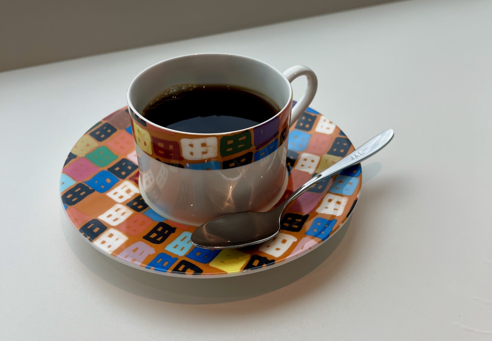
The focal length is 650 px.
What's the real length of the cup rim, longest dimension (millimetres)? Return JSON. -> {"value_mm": 80}
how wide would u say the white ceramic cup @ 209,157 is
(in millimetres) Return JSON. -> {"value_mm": 94}
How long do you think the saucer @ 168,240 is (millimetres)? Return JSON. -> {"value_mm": 149}
